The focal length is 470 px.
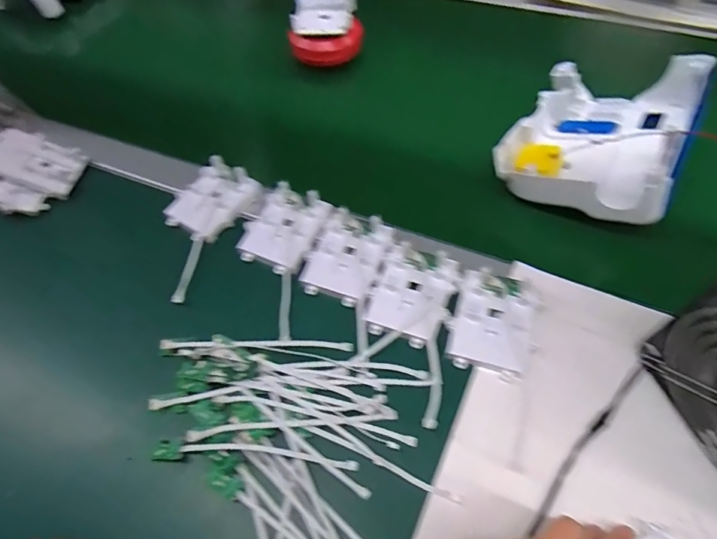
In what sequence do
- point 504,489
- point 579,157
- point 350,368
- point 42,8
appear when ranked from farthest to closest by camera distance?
point 42,8
point 579,157
point 350,368
point 504,489

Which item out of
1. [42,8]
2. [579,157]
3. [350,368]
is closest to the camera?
[350,368]

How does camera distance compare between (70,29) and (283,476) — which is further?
(70,29)

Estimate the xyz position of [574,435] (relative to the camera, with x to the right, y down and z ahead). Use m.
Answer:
(0.158, 0.123, 0.347)

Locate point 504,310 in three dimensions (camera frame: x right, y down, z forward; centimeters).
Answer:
(12.0, 3.5, 39.1)

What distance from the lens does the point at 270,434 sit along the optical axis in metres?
0.35

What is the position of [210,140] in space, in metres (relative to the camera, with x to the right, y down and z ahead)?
(-0.316, -0.272, 0.984)

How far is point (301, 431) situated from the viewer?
348 millimetres

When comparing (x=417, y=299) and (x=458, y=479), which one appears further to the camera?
(x=417, y=299)

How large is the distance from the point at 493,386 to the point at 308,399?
0.14m

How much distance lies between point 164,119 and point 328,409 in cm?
75.8

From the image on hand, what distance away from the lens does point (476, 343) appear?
382mm

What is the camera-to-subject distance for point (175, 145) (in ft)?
3.04

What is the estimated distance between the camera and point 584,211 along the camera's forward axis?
0.42 m

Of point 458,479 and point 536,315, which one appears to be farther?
point 536,315

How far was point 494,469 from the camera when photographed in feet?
1.11

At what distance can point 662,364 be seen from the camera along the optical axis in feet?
1.15

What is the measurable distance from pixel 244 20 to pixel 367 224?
70.3 cm

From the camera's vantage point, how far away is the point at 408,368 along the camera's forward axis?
1.239ft

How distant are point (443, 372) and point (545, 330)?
89 mm

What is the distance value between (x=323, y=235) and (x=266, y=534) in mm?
255

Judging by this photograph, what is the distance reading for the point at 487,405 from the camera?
1.188ft

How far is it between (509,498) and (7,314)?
0.55 meters
